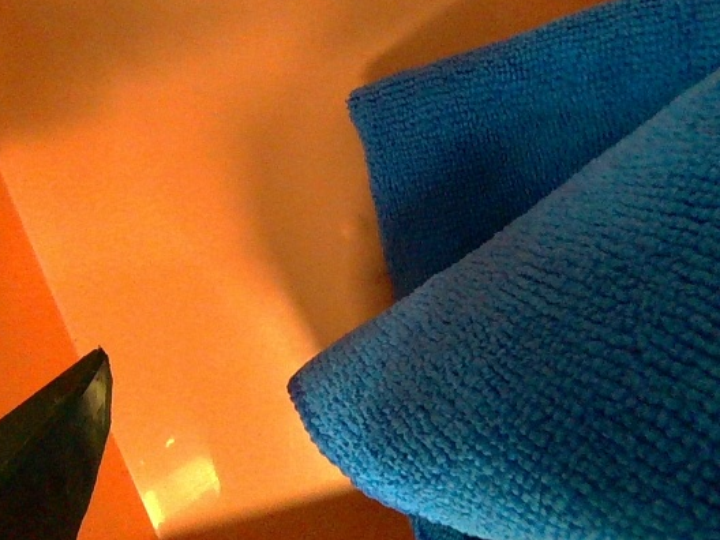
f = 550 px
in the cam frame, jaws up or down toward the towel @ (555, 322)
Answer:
up
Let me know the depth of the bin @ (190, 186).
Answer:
0.187 meters
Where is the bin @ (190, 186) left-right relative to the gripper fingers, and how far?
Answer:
left: 0.041 meters
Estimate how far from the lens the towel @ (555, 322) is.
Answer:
0.088 meters
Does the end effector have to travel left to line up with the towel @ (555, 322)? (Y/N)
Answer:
N
